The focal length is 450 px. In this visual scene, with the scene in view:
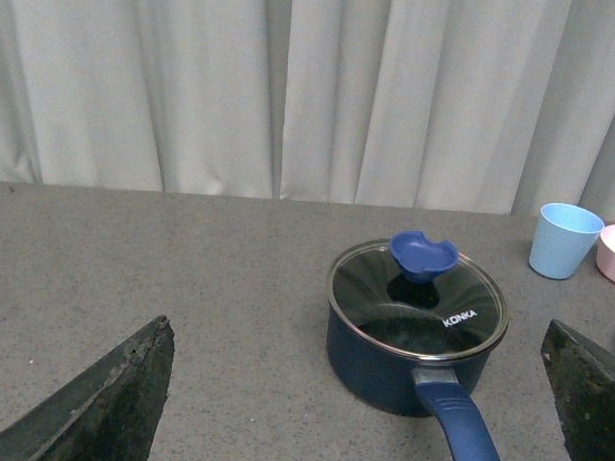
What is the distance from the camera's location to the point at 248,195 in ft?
2.454

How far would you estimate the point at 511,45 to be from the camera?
609 millimetres

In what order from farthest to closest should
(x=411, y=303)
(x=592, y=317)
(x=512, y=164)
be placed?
(x=512, y=164) → (x=592, y=317) → (x=411, y=303)

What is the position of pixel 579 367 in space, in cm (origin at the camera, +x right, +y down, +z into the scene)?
(5.3, 2.7, 8.4)

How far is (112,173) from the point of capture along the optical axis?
737mm

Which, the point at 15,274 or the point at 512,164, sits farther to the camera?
the point at 512,164

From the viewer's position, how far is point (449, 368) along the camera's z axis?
35.3 cm

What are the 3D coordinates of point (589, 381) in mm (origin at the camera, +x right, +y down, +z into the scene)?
(53, 28, 81)

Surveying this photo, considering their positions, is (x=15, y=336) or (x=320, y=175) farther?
(x=320, y=175)

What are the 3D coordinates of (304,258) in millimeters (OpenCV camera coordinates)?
(-4, 38, 607)

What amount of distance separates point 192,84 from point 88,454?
65.7cm

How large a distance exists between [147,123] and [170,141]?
0.041 metres

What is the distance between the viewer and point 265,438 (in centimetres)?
37.3

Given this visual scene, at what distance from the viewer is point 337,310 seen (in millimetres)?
392

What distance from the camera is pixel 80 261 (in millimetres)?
574

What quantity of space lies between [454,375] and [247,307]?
251 mm

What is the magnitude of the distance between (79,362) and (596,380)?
1.519 ft

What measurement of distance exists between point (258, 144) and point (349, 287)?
351 millimetres

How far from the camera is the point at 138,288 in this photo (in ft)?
1.750

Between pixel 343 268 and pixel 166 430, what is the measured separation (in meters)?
0.218

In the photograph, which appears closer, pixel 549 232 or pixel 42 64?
pixel 549 232

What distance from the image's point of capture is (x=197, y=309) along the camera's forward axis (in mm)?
507

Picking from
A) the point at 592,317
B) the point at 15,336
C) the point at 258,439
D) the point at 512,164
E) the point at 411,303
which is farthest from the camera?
the point at 512,164
